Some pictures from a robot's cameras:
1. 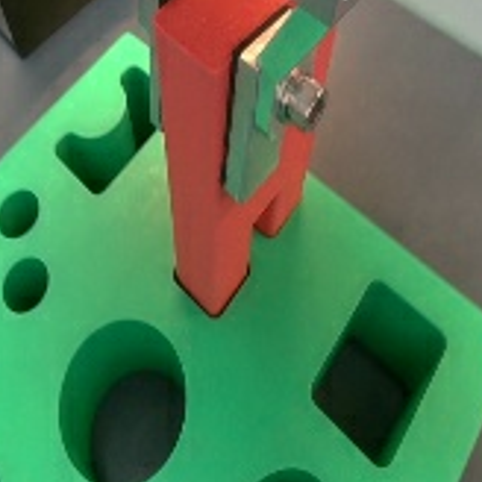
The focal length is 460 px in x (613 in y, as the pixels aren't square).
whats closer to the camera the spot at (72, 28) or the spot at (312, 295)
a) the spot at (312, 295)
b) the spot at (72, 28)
a)

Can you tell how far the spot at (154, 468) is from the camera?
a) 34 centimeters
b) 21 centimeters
b)

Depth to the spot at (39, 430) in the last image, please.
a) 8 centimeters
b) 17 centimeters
b)

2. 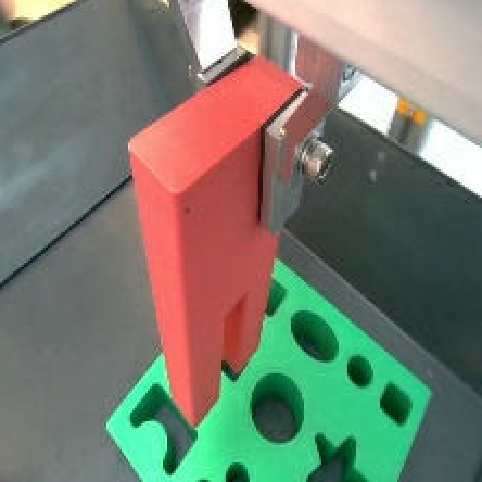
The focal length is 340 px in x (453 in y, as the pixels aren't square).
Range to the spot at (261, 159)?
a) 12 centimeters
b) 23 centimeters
a)

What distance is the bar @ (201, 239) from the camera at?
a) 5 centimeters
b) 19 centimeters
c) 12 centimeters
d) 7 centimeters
c)

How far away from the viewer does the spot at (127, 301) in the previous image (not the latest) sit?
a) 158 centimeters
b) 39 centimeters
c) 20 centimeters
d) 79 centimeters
c)

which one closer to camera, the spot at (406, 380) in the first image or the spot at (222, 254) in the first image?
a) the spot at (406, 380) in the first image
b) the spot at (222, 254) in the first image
b)

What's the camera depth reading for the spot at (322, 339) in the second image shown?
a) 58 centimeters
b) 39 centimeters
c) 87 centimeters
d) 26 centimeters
b)

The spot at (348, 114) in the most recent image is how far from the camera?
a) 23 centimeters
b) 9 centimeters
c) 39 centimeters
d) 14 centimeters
c)

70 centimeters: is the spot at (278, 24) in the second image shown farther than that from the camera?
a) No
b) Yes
a)

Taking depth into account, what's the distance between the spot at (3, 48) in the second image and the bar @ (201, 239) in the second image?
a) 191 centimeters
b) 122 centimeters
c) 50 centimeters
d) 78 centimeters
c)

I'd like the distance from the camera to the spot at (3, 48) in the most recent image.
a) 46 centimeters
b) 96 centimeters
a)

